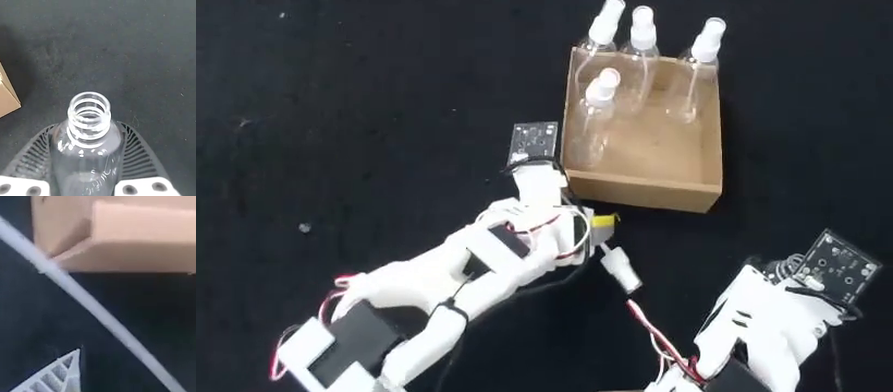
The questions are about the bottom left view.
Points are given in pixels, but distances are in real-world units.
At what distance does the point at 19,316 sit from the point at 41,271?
17 millimetres

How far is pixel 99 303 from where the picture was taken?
151 mm

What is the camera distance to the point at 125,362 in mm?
151

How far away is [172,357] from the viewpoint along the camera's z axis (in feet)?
0.518

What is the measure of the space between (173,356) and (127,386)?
0.87 inches

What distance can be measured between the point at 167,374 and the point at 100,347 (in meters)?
0.029

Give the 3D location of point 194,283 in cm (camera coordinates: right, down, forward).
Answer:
(3.8, -0.4, 16.4)

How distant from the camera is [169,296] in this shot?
16.0 cm

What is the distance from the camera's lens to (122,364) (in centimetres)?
15.1

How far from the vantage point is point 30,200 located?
0.482 ft

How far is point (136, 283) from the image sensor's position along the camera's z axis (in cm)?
15.6

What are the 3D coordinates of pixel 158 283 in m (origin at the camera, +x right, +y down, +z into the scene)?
(0.023, -0.004, 0.159)

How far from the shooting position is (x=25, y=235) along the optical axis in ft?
0.476

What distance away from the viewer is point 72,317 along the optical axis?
0.483 ft

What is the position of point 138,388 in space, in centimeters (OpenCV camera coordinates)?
(1.5, 3.4, 15.2)
